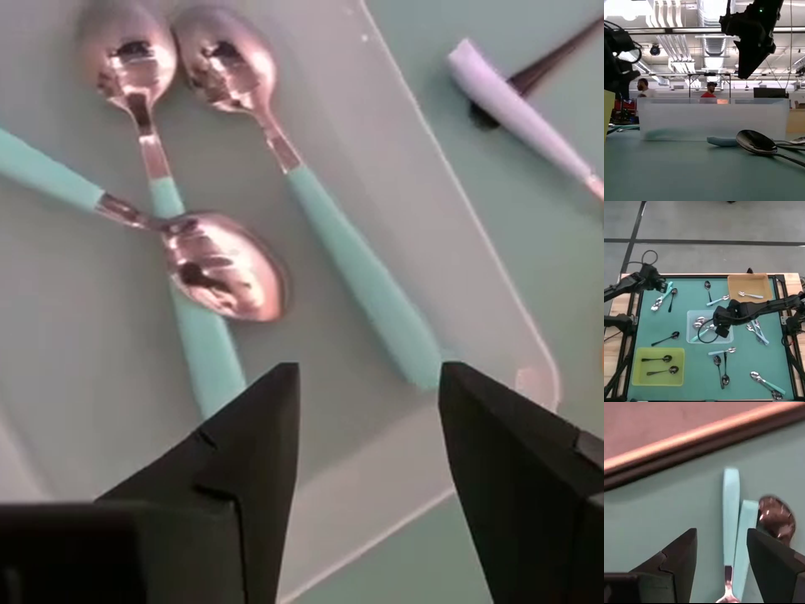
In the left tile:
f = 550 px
What's the forward offset of the teal-handled steel spoons located at [226, 269] from the fingertips along the tool axis?
10.9 centimetres
Is my end effector aligned on the teal-handled steel spoons located at [226, 269] inside 4 centimetres? (Y/N)
N
